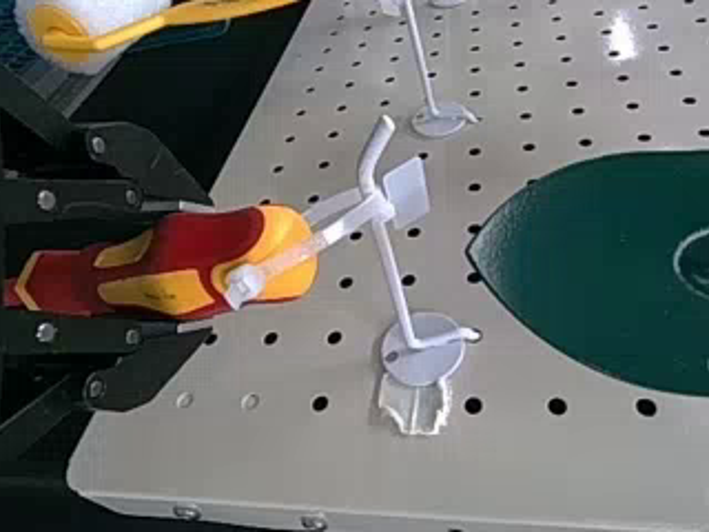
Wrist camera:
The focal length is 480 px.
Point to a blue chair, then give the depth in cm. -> No blue chair in view
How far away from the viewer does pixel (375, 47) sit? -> 36.4 centimeters
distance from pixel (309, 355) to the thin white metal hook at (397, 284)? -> 6.2 centimeters
